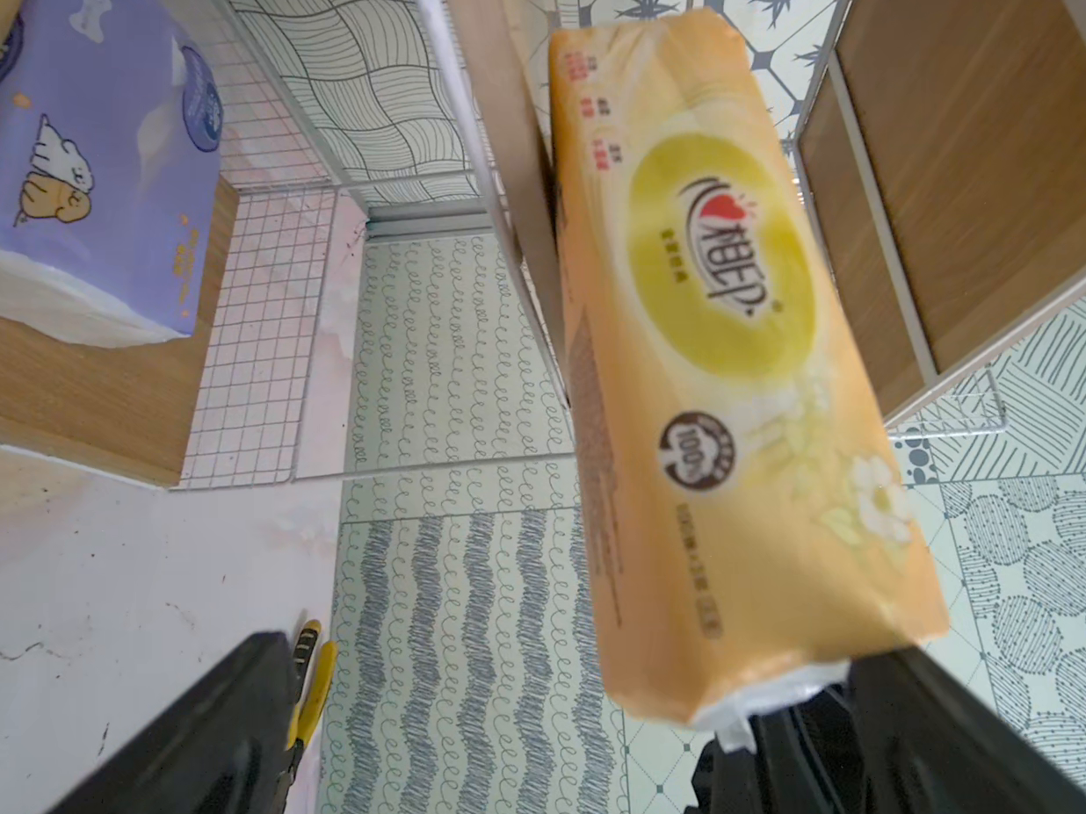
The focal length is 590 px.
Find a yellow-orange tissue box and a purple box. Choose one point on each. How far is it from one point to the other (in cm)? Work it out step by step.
Yellow-orange tissue box: at (724, 362), depth ≈ 8.7 cm
Purple box: at (96, 155), depth ≈ 22.4 cm
Offset across the image ≈ 21.3 cm
Depth offset = 22.4 − 8.7 = 13.7 cm
Straight-line distance = √(offset across the image² + depth offset²) = √(21.3² + 13.7²) = 25.3 cm
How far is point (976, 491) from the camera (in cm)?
59.8
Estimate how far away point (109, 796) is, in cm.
6.3
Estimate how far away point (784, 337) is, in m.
0.089
